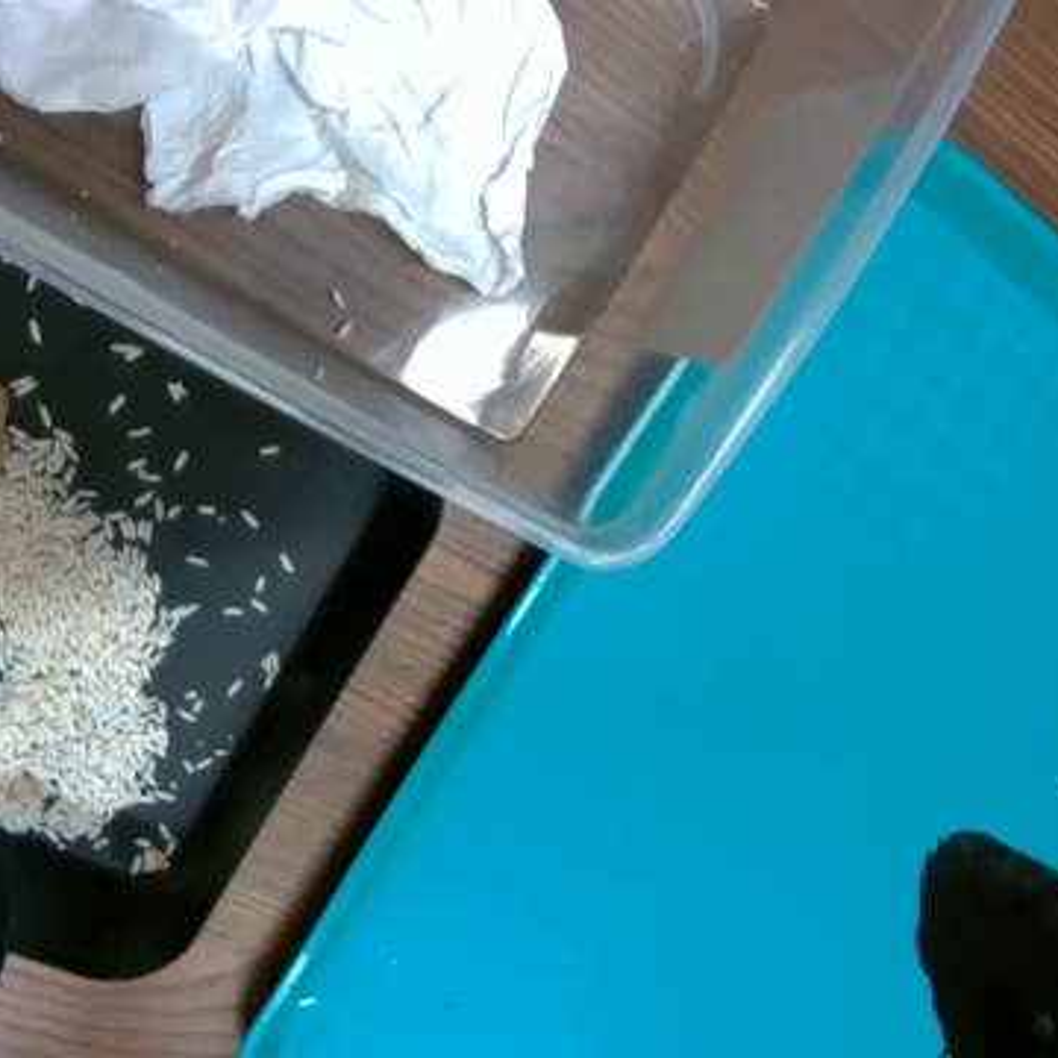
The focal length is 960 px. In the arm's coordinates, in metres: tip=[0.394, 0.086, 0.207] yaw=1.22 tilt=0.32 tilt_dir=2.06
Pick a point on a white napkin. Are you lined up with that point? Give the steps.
White napkin: at (365, 104)
Spot straight below the gripper: (319, 496)
Offset right in the picture ≈ 0.014 m
Offset up in the picture ≈ 0.112 m
Picture right, in the arm's axes = (cos(yaw), sin(yaw)) = (cos(1.22), sin(1.22)) = (0.344, 0.939)
Picture up, in the arm's axes = (-sin(yaw), cos(yaw)) = (-0.939, 0.344)
Move = offset right × picture right + offset up × picture up = 0.014 × (0.344, 0.939) + 0.112 × (-0.939, 0.344) = (-0.100, 0.052) m
Target = tip + move = (0.394, 0.086) + (-0.100, 0.052) = (0.294, 0.138) m
Length of the move = √((-0.100)² + 0.052²) = 0.113 m
Lined up (within 0.02 m)? 0.113 ≥ 0.02, so no
